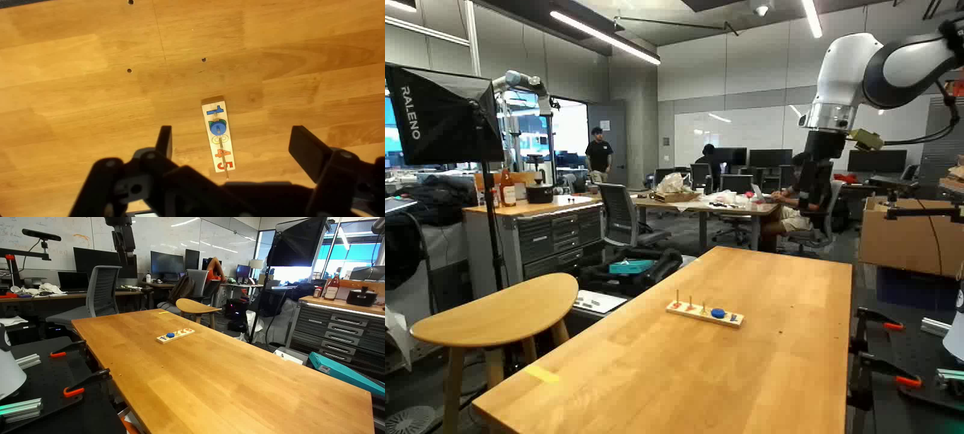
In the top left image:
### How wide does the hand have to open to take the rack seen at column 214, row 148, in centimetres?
5.4 cm

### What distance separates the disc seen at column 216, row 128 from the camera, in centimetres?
53.0 cm

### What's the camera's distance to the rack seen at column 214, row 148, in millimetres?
571 mm

